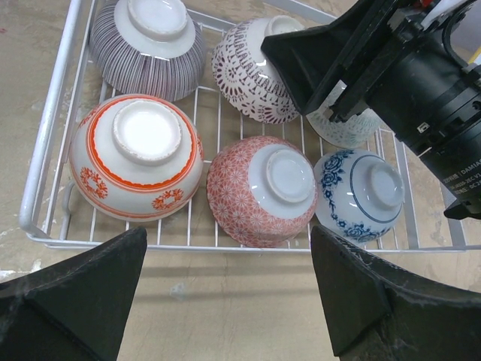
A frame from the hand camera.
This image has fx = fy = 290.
Were the orange-and-white bowl at 137,153 exchanged with an item placed at the very middle of the picture, in which direction, right or left, would the item be carried?
A: left
B: right
-> A
Would the purple-patterned bowl at 147,47 be right of centre in a horizontally flipped copy of this image?
A: yes
B: no
-> A
If the gripper is at the image centre, which way, right or left, must it move in the image to reach the orange-and-white bowl at 137,153?
A: right
B: left
-> B
To put the purple-patterned bowl at 147,47 dead centre, is aiming the camera a bit more to the left the correct fix?
A: no
B: yes
-> B
